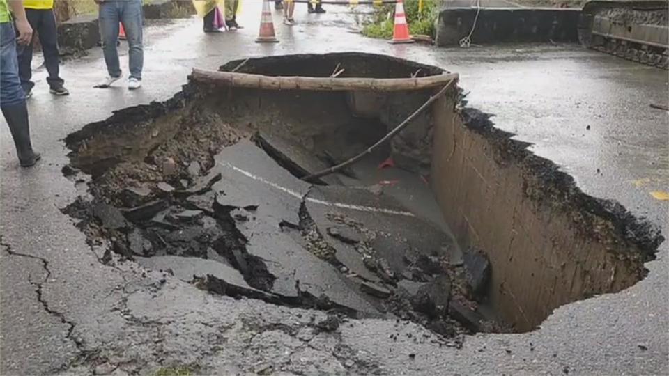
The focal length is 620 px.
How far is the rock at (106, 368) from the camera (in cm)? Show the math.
Opposite edges: (93, 372), (116, 366)
Physical size ≈ 9.6 cm
Apparent size = √((116 - 93)² + (372 - 366)²) = 24 px
Depth = focal length × physical size / apparent size = 620 × 9.6 / 24 = 248.0 cm
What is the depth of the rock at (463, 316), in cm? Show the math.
Opposite edges: (448, 306), (481, 326)
Physical size ≈ 32.6 cm
Apparent size = √((481 - 448)² + (326 - 306)²) = 39 px
Depth = focal length × physical size / apparent size = 620 × 32.6 / 39 = 518.3 cm
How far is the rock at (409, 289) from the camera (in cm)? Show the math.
Opposite edges: (397, 282), (422, 286)
Physical size ≈ 24.5 cm
Apparent size = √((422 - 397)² + (286 - 282)²) = 25 px
Depth = focal length × physical size / apparent size = 620 × 24.5 / 25 = 607.6 cm
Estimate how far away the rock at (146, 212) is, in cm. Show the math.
Opposite edges: (125, 217), (169, 204)
Physical size ≈ 38.9 cm
Apparent size = √((169 - 125)² + (217 - 204)²) = 46 px
Depth = focal length × physical size / apparent size = 620 × 38.9 / 46 = 524.3 cm
